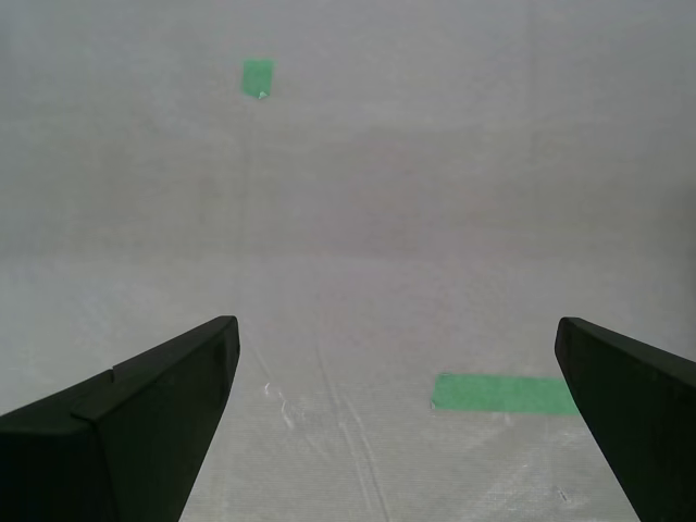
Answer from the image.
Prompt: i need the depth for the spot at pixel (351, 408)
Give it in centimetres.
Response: about 21.7 centimetres

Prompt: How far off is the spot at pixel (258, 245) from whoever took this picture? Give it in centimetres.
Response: about 23.3 centimetres

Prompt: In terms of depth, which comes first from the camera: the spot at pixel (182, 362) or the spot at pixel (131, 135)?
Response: the spot at pixel (182, 362)

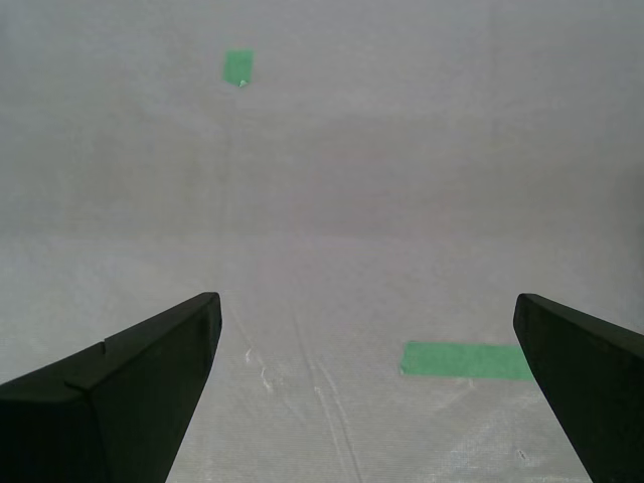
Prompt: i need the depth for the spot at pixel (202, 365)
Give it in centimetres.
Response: about 9.4 centimetres

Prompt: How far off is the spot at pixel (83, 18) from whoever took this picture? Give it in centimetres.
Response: about 25.9 centimetres

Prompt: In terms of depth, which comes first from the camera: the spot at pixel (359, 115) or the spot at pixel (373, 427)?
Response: the spot at pixel (373, 427)

